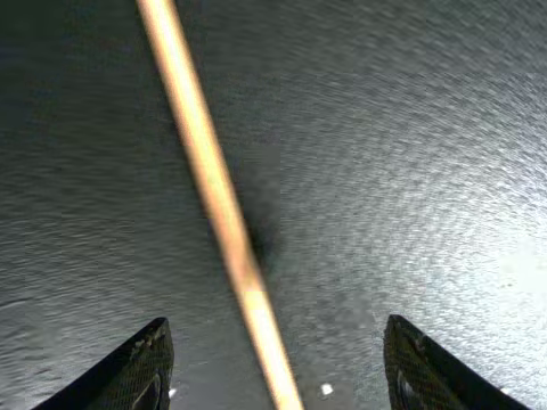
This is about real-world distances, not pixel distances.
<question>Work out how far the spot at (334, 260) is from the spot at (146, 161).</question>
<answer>6.9cm.</answer>
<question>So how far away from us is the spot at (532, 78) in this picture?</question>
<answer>11.7cm.</answer>
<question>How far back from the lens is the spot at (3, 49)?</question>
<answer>10.1cm.</answer>
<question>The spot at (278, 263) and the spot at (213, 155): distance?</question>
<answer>4.2cm.</answer>
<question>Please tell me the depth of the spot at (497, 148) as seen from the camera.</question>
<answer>12.2cm.</answer>
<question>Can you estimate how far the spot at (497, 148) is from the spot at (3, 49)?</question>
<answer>15.1cm.</answer>
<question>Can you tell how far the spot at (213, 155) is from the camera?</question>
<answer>11.1cm.</answer>
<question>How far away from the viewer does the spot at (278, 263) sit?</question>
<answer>12.5cm.</answer>
